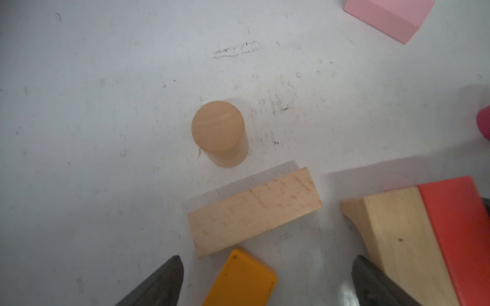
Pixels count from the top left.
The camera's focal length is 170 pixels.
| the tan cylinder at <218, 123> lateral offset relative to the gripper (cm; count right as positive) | -2 |
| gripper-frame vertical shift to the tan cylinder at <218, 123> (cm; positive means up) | 7 |
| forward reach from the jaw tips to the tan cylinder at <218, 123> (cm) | 3 |
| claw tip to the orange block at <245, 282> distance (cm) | 1 |
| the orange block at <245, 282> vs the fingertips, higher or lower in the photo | lower |
